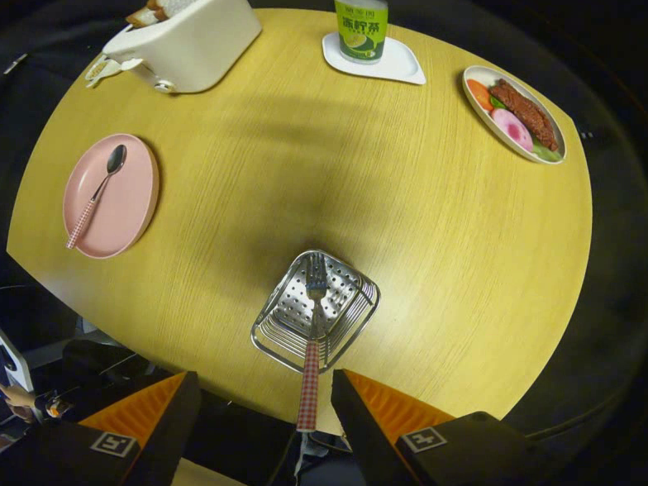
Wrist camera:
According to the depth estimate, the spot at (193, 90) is 0.292m from the camera.
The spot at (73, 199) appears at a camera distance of 0.296m.
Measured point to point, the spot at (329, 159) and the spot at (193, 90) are 0.226m apart.
